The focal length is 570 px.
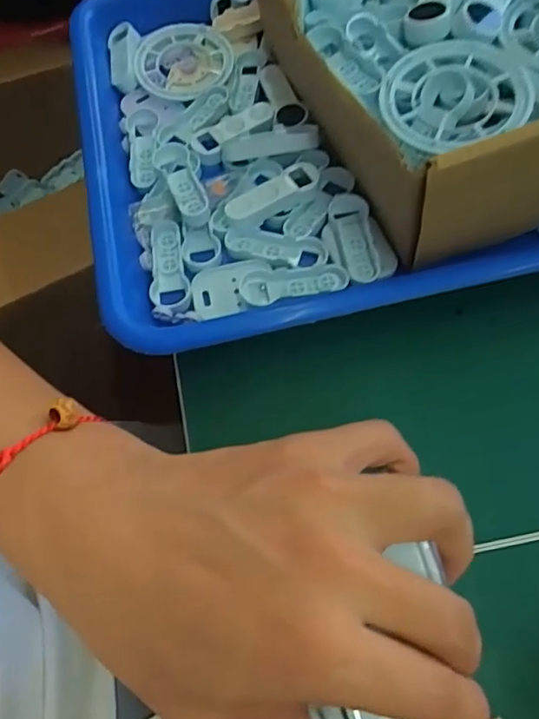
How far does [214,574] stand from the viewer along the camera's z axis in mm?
147

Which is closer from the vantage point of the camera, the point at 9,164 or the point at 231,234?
the point at 231,234

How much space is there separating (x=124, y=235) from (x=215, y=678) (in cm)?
20.3

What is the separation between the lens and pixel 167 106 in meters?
0.32

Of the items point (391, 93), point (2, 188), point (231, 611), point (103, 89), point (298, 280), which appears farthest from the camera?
point (2, 188)

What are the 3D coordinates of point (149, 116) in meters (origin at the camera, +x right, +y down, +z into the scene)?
(-0.066, -0.134, 0.313)

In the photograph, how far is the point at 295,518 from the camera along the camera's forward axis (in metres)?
0.15

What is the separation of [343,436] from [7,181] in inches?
29.23

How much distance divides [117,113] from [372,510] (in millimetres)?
271

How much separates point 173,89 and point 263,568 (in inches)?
11.00

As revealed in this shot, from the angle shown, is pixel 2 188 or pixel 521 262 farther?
pixel 2 188

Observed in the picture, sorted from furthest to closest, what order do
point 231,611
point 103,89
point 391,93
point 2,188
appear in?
1. point 2,188
2. point 103,89
3. point 391,93
4. point 231,611

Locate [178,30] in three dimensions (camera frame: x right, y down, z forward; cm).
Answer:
(-5.3, -19.3, 33.1)

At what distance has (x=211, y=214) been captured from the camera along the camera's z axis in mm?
282

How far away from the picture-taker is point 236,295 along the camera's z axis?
10.69 inches

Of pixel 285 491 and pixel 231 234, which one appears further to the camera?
pixel 231 234

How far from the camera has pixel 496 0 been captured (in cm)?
23.8

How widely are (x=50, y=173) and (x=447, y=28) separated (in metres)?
0.69

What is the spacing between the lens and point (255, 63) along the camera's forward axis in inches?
13.03

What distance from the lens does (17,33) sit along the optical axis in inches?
30.83

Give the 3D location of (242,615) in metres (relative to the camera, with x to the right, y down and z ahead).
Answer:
(-0.007, 0.062, 0.141)

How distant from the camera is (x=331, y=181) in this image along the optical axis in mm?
296

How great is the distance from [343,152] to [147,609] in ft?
0.73
